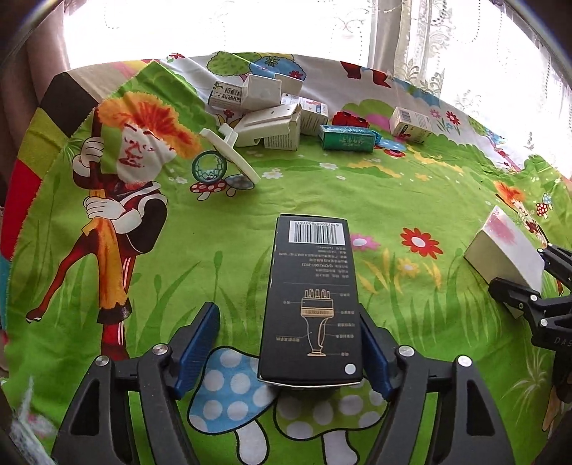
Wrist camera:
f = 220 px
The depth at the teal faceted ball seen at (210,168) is 21.5 cm.
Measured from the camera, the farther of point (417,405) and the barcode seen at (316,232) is the barcode seen at (316,232).
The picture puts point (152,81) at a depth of 17.0 cm.
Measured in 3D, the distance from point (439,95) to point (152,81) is 56.3 cm.
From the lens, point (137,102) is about 15.5 cm away.
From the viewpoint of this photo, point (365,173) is 22.1 cm away.
